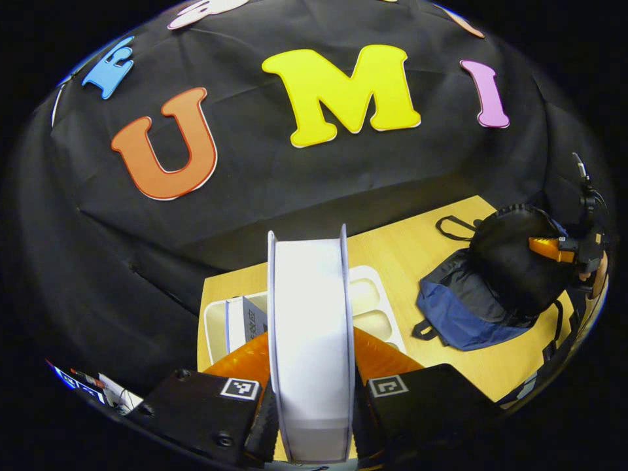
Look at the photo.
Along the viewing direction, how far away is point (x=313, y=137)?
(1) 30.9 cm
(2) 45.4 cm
2
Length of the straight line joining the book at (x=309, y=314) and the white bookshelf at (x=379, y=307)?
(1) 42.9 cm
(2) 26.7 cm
2
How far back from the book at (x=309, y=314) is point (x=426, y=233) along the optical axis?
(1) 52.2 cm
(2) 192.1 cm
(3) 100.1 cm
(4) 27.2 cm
1
